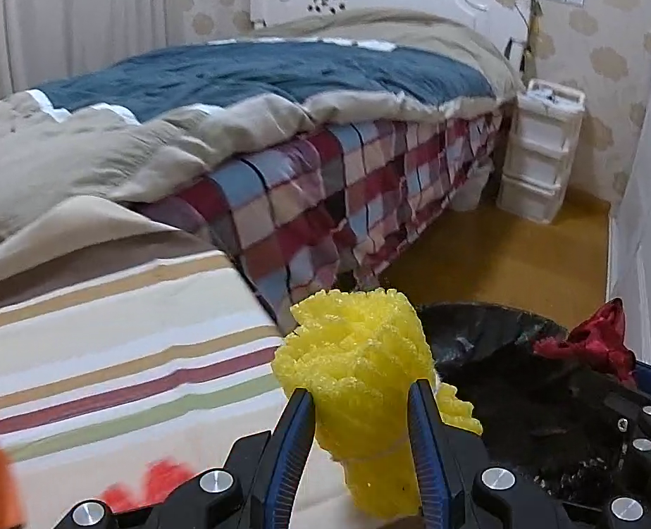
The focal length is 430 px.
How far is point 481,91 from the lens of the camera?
1.214 m

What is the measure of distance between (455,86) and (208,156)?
0.816m

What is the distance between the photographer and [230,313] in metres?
0.275

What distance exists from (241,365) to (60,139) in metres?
0.441

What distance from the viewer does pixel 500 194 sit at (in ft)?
5.738

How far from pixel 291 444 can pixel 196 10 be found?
275.5 centimetres

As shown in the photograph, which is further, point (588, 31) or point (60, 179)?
point (588, 31)

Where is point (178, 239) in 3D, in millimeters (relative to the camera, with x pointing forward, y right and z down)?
(342, -121, -21)

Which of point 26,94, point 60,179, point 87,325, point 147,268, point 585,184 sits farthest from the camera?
point 585,184

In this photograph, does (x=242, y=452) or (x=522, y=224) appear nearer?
(x=242, y=452)

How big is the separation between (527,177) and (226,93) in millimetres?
1470

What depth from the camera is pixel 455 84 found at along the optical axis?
3.485 feet

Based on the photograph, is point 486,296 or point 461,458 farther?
point 486,296

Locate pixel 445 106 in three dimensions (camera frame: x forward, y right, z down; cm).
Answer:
(99.9, 29.2, -39.7)

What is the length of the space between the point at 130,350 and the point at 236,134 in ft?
1.130

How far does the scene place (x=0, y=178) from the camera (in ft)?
1.414

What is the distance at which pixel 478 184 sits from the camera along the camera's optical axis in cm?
165.8

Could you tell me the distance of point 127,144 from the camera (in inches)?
16.78

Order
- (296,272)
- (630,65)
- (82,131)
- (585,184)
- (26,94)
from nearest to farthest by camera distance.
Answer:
(82,131), (296,272), (26,94), (630,65), (585,184)

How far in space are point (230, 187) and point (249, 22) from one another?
2312 millimetres

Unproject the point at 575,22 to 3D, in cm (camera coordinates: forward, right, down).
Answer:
(148.4, 108.9, -111.5)

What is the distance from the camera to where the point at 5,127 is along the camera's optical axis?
70.3 cm

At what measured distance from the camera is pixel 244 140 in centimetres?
53.0
